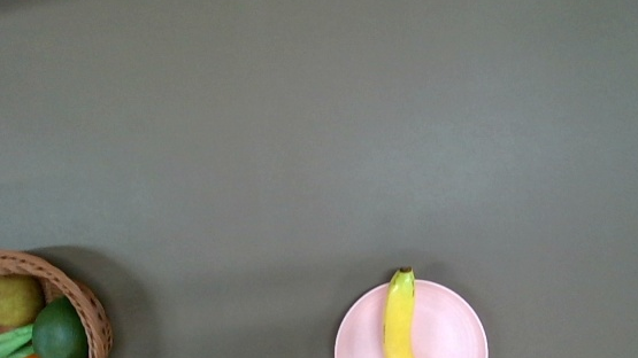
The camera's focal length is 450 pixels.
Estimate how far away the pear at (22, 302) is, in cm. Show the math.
True size ≈ 6.2 cm
Edges: (22, 275), (22, 325)
Apparent size = 325 − 275 = 50 px
Distance = focal length × true size ÷ apparent size = 450 × 6.2 ÷ 50 = 55.8 cm
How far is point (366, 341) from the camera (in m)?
0.59
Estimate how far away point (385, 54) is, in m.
0.57
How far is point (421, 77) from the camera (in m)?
0.57
